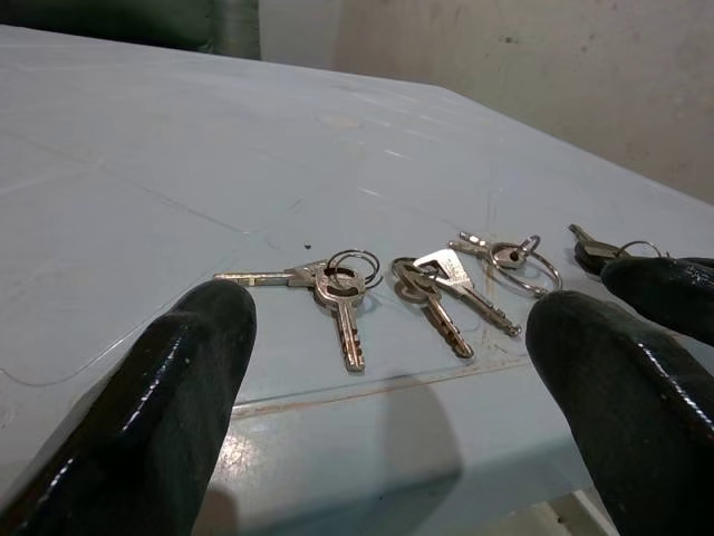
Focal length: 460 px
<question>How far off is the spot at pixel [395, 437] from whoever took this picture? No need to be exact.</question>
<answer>Roughly 0.13 meters.</answer>
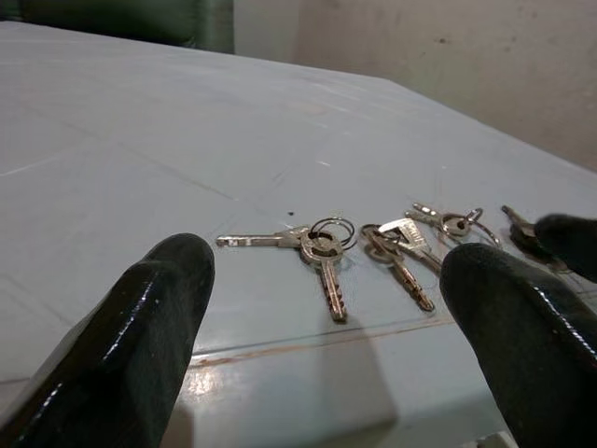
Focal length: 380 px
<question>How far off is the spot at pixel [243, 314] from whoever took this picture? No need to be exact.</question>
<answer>Roughly 0.14 meters.</answer>
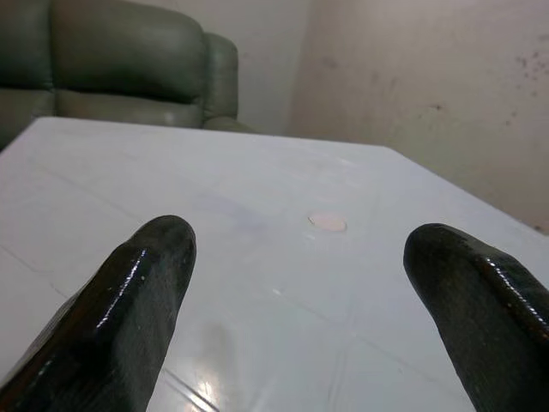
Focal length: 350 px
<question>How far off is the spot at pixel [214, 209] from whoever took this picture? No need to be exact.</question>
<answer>Roughly 0.43 meters.</answer>
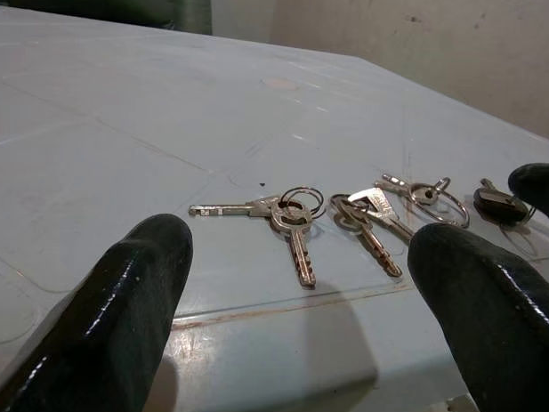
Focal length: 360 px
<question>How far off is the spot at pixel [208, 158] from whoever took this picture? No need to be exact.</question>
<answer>Roughly 0.23 meters.</answer>
